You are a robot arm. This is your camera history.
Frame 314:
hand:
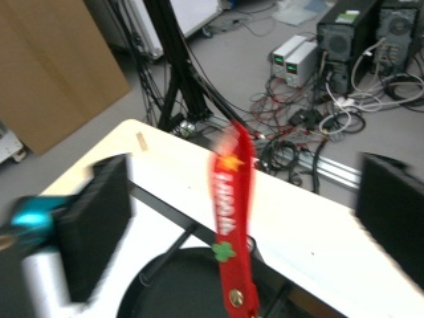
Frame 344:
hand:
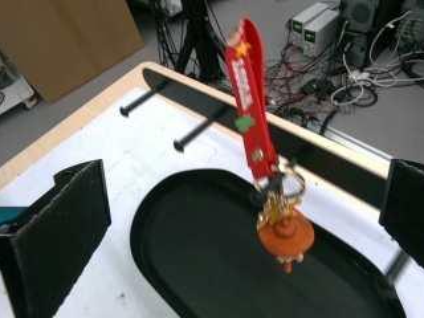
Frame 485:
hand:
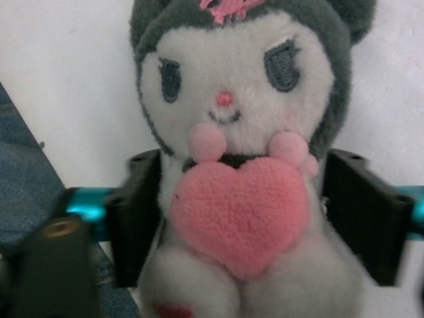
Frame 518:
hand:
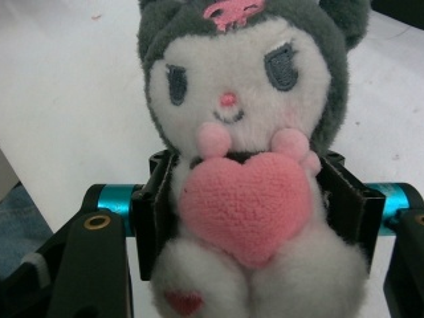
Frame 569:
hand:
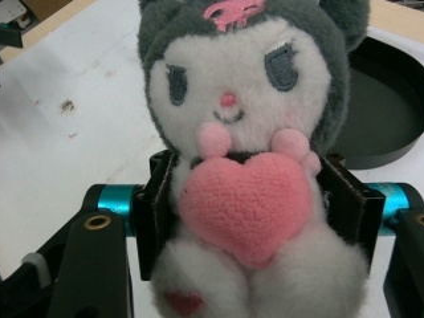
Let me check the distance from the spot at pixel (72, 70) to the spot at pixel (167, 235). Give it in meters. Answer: 0.43 meters
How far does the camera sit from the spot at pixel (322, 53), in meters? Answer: 0.07 meters
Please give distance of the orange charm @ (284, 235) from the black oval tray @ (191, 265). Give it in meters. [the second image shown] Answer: 0.17 meters
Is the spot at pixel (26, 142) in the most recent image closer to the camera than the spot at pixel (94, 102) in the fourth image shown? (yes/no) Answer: no
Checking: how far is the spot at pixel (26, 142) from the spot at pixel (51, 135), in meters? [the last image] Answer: 0.03 meters
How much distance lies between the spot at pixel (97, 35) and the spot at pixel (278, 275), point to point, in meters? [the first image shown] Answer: 1.88 meters
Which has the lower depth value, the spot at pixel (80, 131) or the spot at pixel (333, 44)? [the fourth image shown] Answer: the spot at pixel (333, 44)
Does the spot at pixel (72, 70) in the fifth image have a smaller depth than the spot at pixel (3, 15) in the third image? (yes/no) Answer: no
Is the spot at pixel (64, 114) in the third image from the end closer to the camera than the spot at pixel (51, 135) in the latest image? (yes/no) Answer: yes
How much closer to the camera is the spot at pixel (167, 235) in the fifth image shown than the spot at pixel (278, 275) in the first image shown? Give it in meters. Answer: 0.05 meters
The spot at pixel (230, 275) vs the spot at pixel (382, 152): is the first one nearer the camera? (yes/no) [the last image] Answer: yes
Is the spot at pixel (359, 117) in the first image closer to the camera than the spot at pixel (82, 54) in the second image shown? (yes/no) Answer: yes
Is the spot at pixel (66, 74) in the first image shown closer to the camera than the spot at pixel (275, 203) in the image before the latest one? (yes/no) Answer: no
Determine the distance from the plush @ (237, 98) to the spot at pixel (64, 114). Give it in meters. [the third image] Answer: 0.10 meters
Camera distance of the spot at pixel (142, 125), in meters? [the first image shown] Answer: 0.61 meters
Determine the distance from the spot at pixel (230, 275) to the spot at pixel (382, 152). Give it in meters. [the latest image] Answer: 0.27 meters
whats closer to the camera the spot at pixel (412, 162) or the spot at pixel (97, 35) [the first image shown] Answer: the spot at pixel (412, 162)
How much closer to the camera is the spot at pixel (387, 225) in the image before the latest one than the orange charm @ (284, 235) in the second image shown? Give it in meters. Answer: 0.11 meters
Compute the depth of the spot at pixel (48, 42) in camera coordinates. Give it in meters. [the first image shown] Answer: 1.53 meters
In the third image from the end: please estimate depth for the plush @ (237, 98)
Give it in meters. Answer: 0.07 meters
